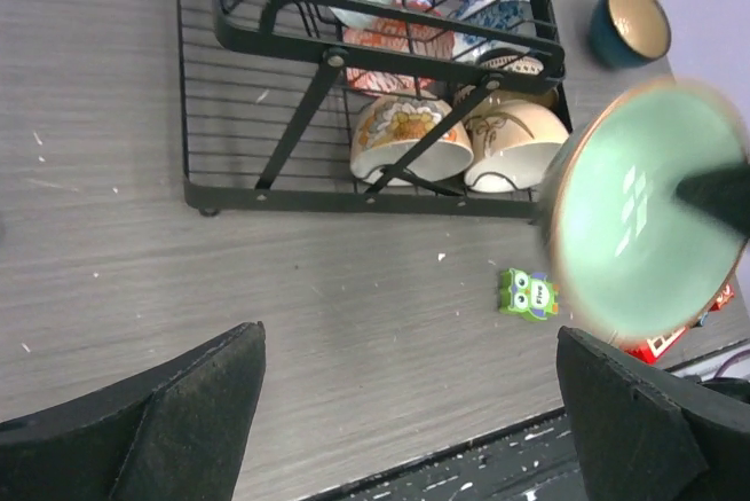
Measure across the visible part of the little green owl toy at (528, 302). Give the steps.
Actual size: about 4.9 cm
Edges: (527, 318), (530, 275)
Size in the image = sqrt((530 - 527)^2 + (318 - 275)^2) = 43 px
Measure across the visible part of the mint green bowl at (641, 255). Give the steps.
Actual size: about 11.6 cm
Edges: (638, 340), (648, 83)
Size in the image = sqrt((648 - 638)^2 + (340 - 83)^2) = 257 px
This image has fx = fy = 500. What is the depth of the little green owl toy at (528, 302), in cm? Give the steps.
Depth = focal length * actual size / size in the image = 500 * 4.9 / 43 = 57.0 cm
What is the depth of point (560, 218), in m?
0.21
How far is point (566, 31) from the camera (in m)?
0.71
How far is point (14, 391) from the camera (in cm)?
35.3
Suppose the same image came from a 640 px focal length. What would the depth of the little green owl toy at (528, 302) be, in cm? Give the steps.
Depth = focal length * actual size / size in the image = 640 * 4.9 / 43 = 72.9 cm
